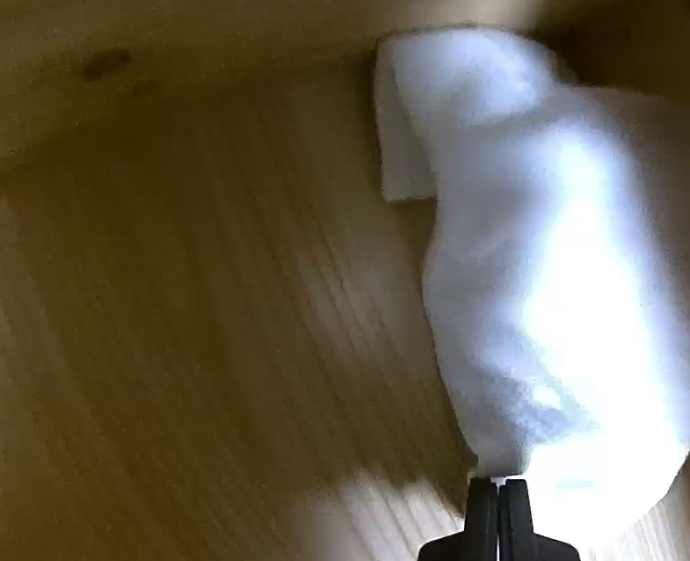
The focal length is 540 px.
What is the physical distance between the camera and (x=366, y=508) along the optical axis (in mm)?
140

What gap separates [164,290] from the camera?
127mm

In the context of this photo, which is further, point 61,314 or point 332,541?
point 332,541

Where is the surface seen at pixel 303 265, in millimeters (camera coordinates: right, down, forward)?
(-11, -4, 143)

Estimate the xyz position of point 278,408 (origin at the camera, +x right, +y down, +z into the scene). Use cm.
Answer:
(-1.8, 3.2, 13.6)

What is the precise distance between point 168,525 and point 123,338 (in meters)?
0.04

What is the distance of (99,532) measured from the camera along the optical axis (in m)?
0.11

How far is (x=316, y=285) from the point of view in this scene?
0.472ft

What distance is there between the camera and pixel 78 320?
0.12 meters

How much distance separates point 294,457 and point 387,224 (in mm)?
68

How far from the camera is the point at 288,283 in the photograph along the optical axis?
141 mm

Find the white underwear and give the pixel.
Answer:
[570,276]

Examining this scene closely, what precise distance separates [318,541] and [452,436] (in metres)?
0.05

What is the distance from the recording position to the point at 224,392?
0.431 feet

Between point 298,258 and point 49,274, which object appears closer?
point 49,274

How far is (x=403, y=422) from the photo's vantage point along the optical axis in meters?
0.15

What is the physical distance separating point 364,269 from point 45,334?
0.281 ft
